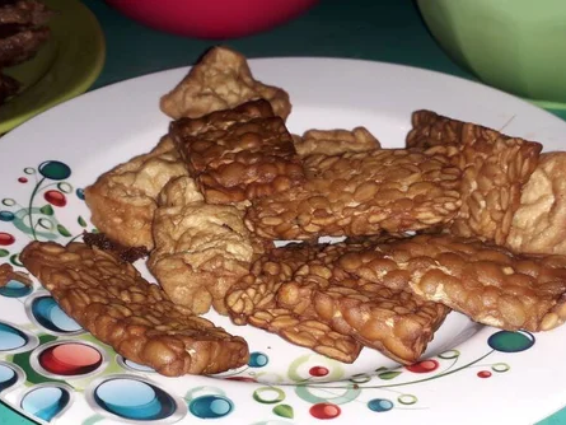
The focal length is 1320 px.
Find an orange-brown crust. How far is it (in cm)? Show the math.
Position in the image: (130, 311)
Endpoints: (23, 250), (237, 367)
Size in the image = √((237 - 23)² + (367 - 250)²) = 244 px
True size ≈ 6.9 cm
Distance from the camera = focal length · true size / size in the image = 1320 · 6.9 / 244 = 37.3 cm
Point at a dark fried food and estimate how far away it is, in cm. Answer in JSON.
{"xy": [482, 280], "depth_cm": 37.5}
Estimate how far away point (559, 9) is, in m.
0.462
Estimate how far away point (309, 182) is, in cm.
41.1
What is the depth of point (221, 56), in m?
0.478
